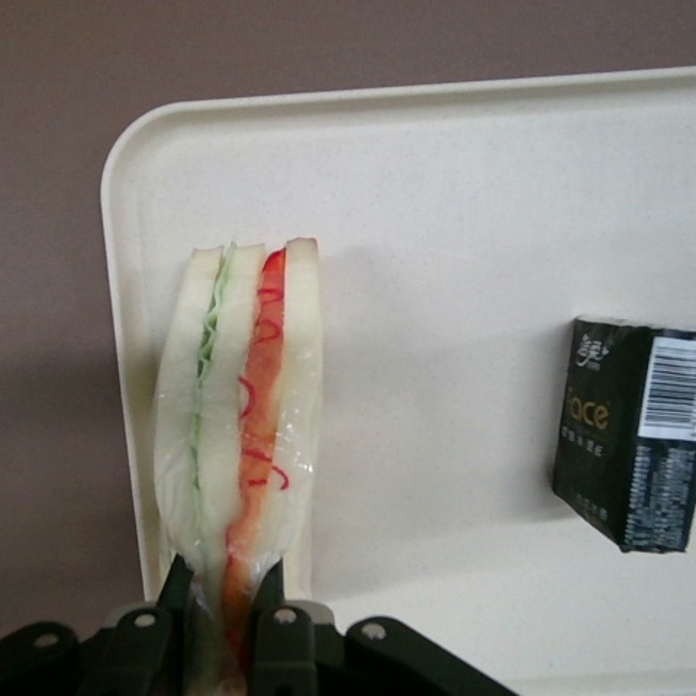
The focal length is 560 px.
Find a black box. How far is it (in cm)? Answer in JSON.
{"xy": [635, 429], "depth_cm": 17.7}
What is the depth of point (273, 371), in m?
0.15
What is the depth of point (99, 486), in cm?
23.8
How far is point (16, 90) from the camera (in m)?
0.22
